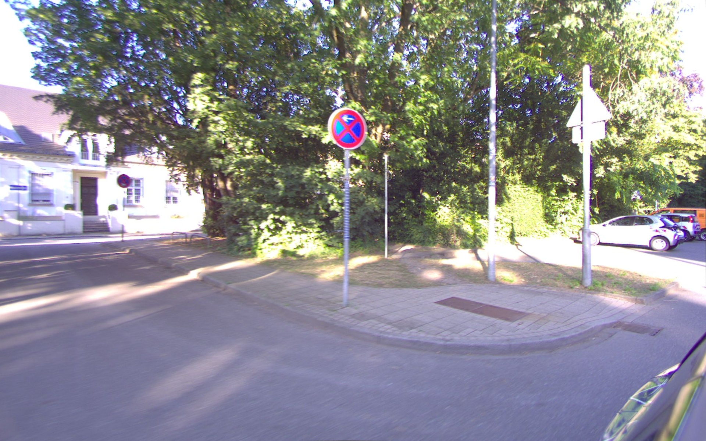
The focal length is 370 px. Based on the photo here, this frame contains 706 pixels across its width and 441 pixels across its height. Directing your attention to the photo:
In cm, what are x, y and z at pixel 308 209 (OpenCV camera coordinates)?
(-117, -19, 1083)

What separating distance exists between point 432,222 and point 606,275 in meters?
7.29

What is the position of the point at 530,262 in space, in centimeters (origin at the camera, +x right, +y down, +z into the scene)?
(525, 129, 1055)

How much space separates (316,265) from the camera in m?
9.01

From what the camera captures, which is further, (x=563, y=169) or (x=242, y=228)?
(x=563, y=169)

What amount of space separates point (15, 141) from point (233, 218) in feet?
77.2

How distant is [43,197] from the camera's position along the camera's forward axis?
82.1 ft

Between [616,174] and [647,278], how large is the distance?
12968mm

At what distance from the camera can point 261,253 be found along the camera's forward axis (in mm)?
10688

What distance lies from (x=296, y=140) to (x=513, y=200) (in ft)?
36.0

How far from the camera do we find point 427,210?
1531 cm

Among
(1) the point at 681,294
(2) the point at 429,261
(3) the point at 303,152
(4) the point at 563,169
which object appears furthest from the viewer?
(4) the point at 563,169

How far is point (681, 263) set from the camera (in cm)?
1117

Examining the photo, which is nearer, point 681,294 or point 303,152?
point 681,294

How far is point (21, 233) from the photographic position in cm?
2196

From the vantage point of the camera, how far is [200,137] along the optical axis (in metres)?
11.4

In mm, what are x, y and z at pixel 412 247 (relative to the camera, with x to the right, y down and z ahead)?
(2361, 1117, 13448)

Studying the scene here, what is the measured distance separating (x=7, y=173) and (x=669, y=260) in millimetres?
34999

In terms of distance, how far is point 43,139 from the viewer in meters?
26.1

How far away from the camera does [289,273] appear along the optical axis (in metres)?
7.97

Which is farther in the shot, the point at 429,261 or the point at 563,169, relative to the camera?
the point at 563,169

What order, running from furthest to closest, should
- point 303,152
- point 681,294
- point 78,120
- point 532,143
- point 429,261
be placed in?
point 532,143, point 78,120, point 303,152, point 429,261, point 681,294

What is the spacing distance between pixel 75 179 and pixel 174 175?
15796 millimetres
